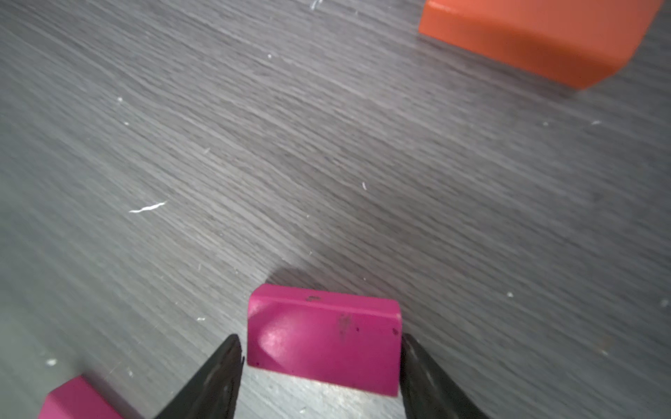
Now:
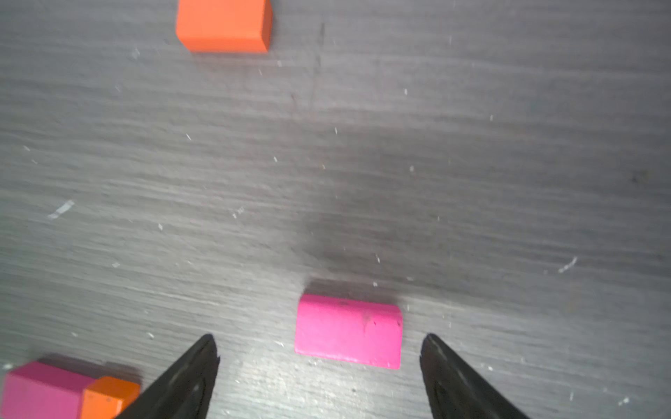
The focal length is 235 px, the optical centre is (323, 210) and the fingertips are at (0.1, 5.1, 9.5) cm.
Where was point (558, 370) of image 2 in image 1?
out of view
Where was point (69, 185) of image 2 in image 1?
[162, 178]
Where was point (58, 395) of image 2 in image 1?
out of view
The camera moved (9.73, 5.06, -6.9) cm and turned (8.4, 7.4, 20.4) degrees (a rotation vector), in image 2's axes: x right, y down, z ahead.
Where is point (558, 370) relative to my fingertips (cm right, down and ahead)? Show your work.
Match in image 1: out of view, so can't triangulate
Estimated depth ≈ 13.1 cm
Right of the camera ≈ 13.1 cm
Down from the camera ≈ 8.3 cm
From the fingertips = (right, down, depth) - fingertips = (13.1, 8.3, 13.1) - (0.1, 5.1, 9.5) = (13.0, 3.2, 3.6) cm
Would the fingertips close on that exact spot? no
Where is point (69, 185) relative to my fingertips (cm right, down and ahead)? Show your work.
Match in image 1: (162, 178)
Lens distortion: small
With the camera's turn undone = (162, 178) rotated by (-8.4, -7.4, -20.4) degrees = (117, 281)
Parallax in y = 281 - 185 = 96 px
Pixels from centre = 281 - 210 = 71 px
Depth = (focal length × move down - pixels from centre × move ahead) / parallax = (235 × 5.06 - 71 × (-6.9)) / 96 = (1189.1 - (-489.9)) / 96 = 1679 / 96 = 17.5 cm
Right of the camera = (x - centre x) × depth / focal length = (69 - 323) × 17.5 / 235 = -18.9 cm
Down from the camera = (y - centre y) × depth / focal length = (185 - 210) × 17.5 / 235 = -1.9 cm
From the fingertips = (right, down, depth) - fingertips = (-18.9, -1.9, 17.5) - (0.1, 5.1, 9.5) = (-19.0, -7.0, 8.0) cm
Would the fingertips close on that exact spot? no
